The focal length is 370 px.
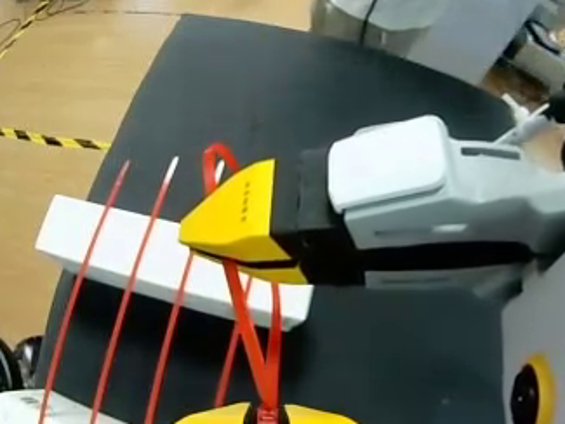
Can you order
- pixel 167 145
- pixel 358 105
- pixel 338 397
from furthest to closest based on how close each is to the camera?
pixel 358 105
pixel 167 145
pixel 338 397

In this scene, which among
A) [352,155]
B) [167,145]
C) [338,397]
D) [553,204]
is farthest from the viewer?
[167,145]

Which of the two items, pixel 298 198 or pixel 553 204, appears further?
pixel 298 198

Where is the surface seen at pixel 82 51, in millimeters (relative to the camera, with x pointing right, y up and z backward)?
(-1022, 867, -1588)

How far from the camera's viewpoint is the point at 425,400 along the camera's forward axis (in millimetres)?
399

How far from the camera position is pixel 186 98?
539mm

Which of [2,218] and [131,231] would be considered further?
[2,218]

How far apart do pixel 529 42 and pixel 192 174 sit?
2204 mm

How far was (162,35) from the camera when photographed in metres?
1.680

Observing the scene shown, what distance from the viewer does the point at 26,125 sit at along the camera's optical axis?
1367 mm

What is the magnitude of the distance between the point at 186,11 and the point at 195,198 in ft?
5.823

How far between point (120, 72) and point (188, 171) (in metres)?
1.380

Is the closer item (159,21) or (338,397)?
(338,397)

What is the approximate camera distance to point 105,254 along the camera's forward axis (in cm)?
31.7

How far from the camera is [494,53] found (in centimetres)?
144.3

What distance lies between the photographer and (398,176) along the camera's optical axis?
0.083 metres

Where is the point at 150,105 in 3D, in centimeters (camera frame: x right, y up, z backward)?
(-20.1, 16.8, -52.6)

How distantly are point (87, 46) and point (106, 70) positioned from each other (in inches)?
10.77

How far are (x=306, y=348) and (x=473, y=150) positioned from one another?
0.366m

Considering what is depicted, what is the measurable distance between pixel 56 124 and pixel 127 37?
61.8 cm

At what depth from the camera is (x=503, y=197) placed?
0.074 metres

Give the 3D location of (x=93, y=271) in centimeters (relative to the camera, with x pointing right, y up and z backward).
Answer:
(-19.8, -5.9, -34.5)

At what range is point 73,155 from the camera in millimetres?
1334
